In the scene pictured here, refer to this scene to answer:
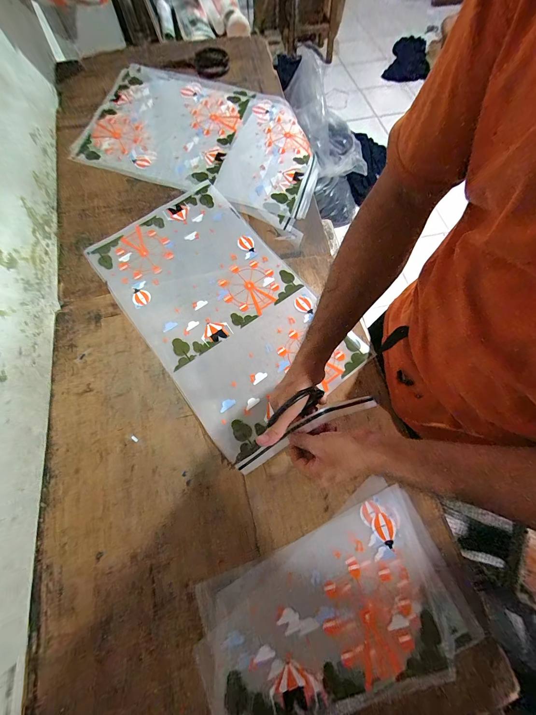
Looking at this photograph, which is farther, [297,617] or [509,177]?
[297,617]

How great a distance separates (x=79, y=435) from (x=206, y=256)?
432 millimetres

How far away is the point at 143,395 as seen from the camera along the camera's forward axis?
51.8cm

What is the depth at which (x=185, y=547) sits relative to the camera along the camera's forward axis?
0.429 metres

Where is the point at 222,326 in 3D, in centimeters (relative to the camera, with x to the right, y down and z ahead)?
(-9.3, -6.2, 57.5)

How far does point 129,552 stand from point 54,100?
109.3 cm

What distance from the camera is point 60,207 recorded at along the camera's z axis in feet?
2.119

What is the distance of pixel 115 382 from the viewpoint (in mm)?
526

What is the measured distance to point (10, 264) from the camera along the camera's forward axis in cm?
49.9

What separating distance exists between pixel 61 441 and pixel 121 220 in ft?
1.633

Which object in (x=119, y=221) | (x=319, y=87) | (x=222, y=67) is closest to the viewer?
(x=119, y=221)

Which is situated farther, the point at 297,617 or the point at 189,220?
the point at 189,220

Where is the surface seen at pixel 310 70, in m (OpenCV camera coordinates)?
(0.216, -1.449, 1.431)

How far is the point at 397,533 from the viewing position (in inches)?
17.15

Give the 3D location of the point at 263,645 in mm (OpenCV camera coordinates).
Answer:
(-6, 391, 385)

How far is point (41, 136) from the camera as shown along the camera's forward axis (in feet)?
2.222

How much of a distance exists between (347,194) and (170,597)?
1.884 metres

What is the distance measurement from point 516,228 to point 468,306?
8.3 cm

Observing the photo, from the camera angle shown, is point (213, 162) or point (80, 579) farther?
point (213, 162)

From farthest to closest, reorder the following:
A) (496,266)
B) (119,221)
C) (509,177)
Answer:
(119,221) > (496,266) > (509,177)

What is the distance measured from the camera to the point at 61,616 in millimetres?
397

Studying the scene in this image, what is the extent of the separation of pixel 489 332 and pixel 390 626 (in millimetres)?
419

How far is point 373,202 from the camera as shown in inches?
13.02
